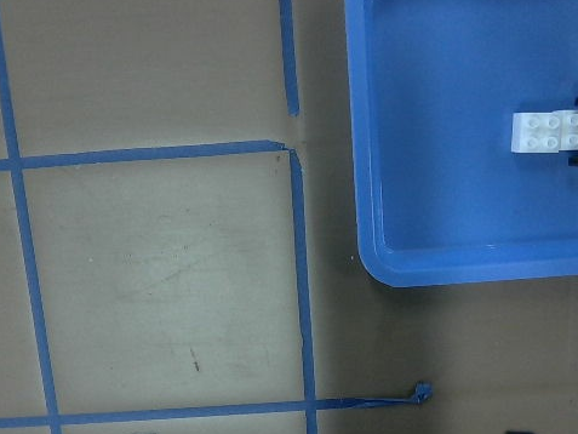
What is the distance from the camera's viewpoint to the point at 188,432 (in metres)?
0.521

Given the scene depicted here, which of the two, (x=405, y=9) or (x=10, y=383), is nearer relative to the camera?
(x=405, y=9)

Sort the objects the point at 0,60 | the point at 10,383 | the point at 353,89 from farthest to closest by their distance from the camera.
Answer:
1. the point at 10,383
2. the point at 0,60
3. the point at 353,89

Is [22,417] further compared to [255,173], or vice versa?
[22,417]

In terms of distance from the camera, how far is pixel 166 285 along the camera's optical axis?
501 mm

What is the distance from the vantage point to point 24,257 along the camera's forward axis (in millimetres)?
499

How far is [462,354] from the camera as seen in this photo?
0.507 meters

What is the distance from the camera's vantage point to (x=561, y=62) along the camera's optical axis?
1.536ft

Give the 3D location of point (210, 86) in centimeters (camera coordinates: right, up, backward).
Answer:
(-6.6, 10.9, -47.5)

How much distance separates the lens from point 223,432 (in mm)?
520

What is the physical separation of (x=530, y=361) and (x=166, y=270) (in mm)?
339

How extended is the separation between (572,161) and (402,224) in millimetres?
150

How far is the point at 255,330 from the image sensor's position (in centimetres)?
50.6

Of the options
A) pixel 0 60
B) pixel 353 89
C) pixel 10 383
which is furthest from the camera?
pixel 10 383

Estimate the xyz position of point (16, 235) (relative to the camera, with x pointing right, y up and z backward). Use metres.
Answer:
(-0.240, -0.017, -0.496)

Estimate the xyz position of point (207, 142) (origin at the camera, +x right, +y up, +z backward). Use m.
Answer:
(-0.069, 0.063, -0.482)

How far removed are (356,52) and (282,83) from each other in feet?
0.226

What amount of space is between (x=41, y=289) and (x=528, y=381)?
1.476 ft

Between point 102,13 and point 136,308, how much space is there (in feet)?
0.827

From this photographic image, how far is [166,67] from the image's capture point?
1.554 feet

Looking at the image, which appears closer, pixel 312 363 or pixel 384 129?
pixel 384 129

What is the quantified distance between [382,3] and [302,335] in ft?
0.955

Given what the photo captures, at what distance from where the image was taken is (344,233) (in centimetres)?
49.2
